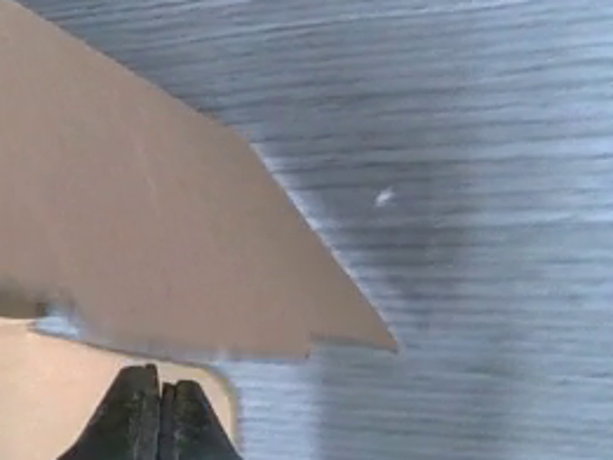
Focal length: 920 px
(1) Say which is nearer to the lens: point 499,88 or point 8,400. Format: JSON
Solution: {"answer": "point 499,88"}
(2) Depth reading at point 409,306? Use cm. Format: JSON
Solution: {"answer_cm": 19.9}
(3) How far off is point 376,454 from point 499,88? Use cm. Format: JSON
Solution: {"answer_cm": 8.0}
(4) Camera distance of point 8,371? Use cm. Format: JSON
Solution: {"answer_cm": 23.2}
